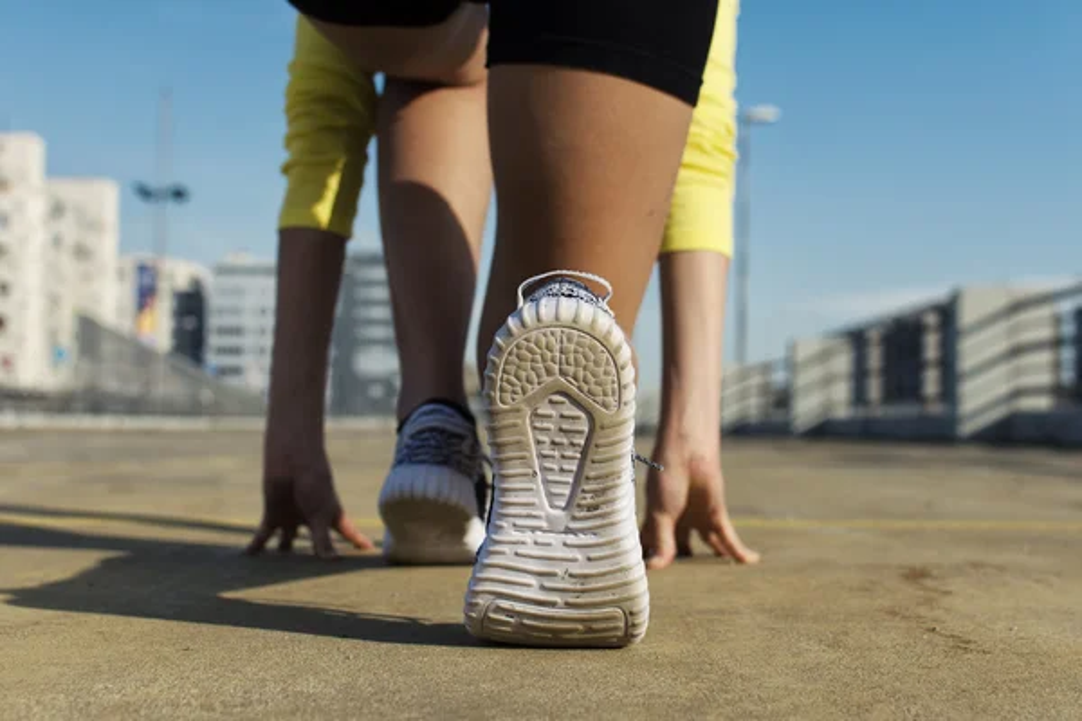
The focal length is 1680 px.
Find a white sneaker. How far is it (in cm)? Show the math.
Position in the image: (559, 480)
Edge pixels: (559, 642), (563, 271)
Size in the image = √((563 − 559)² + (642 − 271)²) = 371 px
Physical size ≈ 25.0 cm
Distance = focal length × physical size / size in the image = 1680 × 25.0 / 371 = 113.2 cm
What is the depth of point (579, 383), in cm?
112.4
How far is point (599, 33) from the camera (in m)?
1.178
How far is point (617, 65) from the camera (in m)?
1.183
